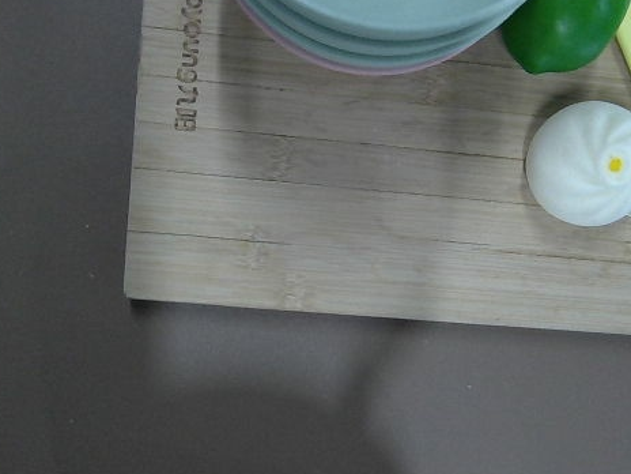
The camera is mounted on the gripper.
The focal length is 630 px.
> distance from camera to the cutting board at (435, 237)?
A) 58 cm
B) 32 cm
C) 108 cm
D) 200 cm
B
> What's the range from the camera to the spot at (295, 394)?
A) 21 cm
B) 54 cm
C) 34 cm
C
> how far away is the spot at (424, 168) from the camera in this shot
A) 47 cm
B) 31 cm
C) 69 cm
B
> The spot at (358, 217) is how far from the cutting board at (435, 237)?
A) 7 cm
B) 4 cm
B
